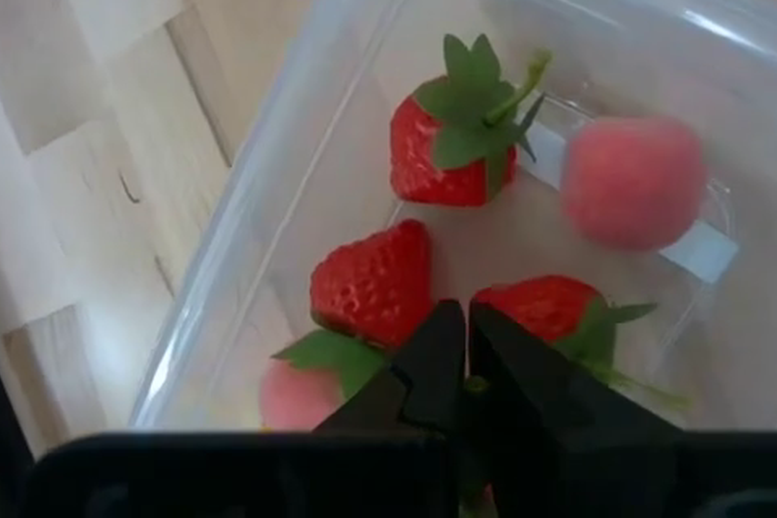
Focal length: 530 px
Relative to the camera, the pink ball at (633, 177) sits at a depth of 109mm.
From the image, the width of the pink ball at (633, 177) is estimated at 30mm.
